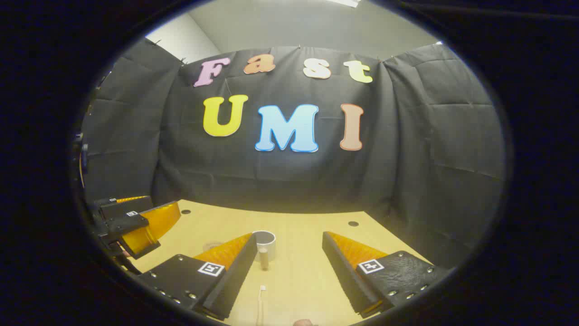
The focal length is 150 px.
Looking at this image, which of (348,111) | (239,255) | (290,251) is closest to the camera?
(239,255)

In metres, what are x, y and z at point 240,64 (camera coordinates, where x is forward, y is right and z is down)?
(0.862, -0.411, -0.954)

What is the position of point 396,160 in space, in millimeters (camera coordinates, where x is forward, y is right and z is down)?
(740, 665, -41)

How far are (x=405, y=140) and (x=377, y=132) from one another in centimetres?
19.5

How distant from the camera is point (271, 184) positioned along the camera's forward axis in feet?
2.699

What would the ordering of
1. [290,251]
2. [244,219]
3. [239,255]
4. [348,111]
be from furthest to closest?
[348,111]
[244,219]
[290,251]
[239,255]

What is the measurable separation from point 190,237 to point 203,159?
62.2 centimetres

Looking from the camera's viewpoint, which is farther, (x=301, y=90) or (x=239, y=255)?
(x=301, y=90)

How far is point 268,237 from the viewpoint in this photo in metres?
0.382

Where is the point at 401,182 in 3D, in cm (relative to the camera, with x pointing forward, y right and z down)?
(68.5, 66.9, 10.6)

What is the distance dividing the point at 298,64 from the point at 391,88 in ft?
2.426

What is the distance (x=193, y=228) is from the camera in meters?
0.416

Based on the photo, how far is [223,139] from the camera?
0.837 meters

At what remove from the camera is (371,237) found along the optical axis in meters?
0.431

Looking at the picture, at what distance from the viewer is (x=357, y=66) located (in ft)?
2.774

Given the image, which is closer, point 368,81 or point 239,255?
point 239,255

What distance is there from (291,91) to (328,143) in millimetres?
459

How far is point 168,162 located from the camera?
818 mm

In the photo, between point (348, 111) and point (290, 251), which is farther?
point (348, 111)

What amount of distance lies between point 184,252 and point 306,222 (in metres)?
0.495

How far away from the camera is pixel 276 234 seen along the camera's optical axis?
1.582 ft

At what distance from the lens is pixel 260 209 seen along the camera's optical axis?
32.43 inches

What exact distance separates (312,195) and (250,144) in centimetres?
49.8
